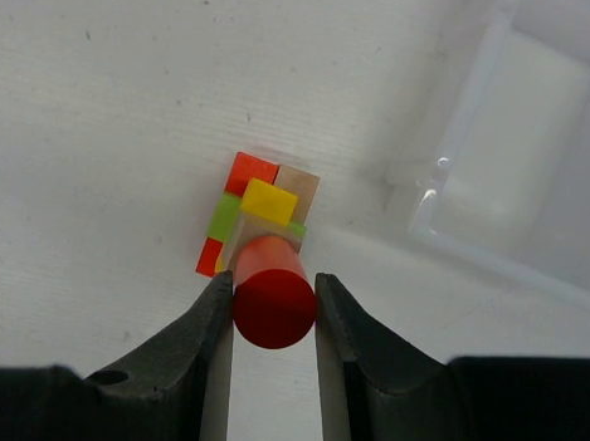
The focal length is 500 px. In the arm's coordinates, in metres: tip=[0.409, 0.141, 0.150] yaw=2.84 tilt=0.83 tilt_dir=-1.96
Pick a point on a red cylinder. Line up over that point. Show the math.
Red cylinder: pixel (273, 288)
Where the gripper would land: (278, 273)
Offset right in the picture ~ -0.003 m
Offset up in the picture ~ -0.002 m
Picture right, in the arm's axes = (cos(yaw), sin(yaw)) = (cos(2.84), sin(2.84)) = (-0.955, 0.297)
Picture up, in the arm's axes = (-sin(yaw), cos(yaw)) = (-0.297, -0.955)
Move = offset right * picture right + offset up * picture up = -0.003 * (-0.955, 0.297) + (-0.002) * (-0.297, -0.955) = (0.003, 0.001) m
Goal = tip + move = (0.409, 0.141) + (0.003, 0.001) = (0.412, 0.142) m
Length of the move = sqrt(0.003**2 + 0.001**2) = 0.003 m
Already lined up (within 0.02 m)? 0.003 < 0.02, so yes
